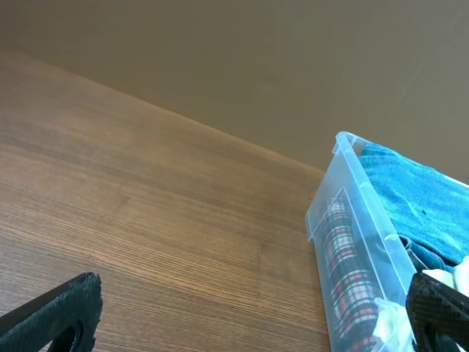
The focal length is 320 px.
how much do we shift the wrist sideways to center the fingers on the plaid garment at column 355, row 291 -> 9.2 cm right
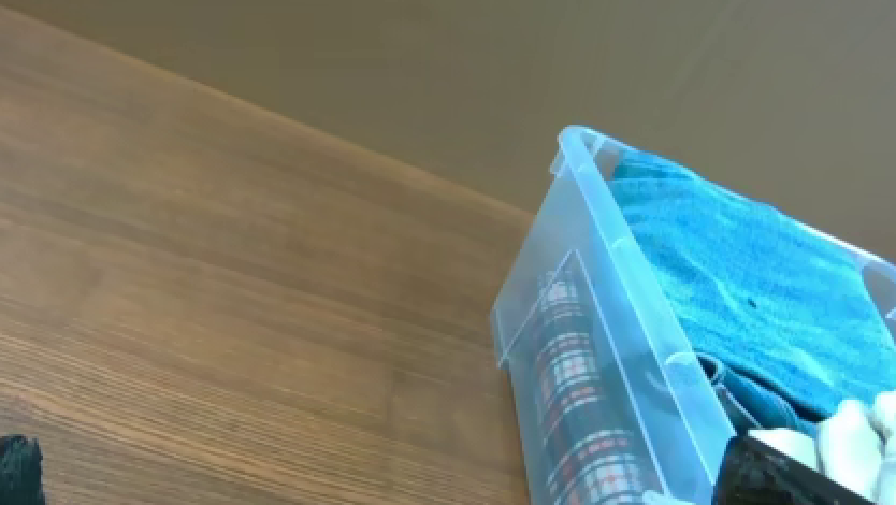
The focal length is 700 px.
how much do we shift the wrist sideways to center the fingers on the plaid garment at column 600, row 478 -> 9.2 cm right
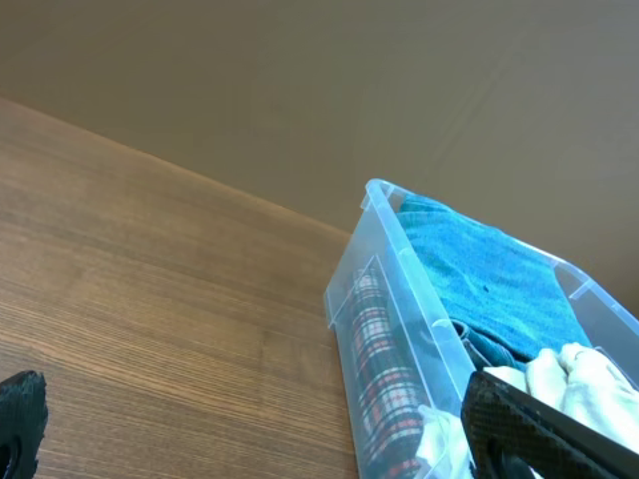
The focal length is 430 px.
how much do we shift the wrist sideways to center the fingers on the cloth at column 491, row 277 -> 22.3 cm right
